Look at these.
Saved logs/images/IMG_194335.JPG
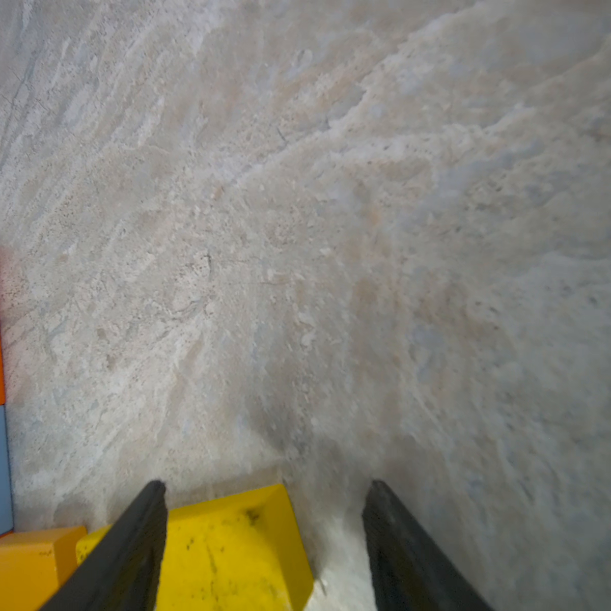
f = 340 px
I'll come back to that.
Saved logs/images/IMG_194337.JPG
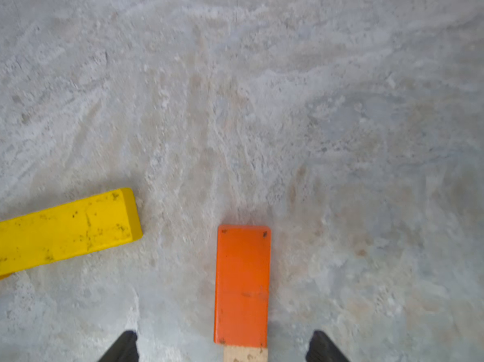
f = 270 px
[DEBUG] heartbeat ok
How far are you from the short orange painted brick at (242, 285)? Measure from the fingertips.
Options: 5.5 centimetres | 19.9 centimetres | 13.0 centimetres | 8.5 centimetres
5.5 centimetres
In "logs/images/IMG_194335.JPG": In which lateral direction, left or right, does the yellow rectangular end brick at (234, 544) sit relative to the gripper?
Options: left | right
left
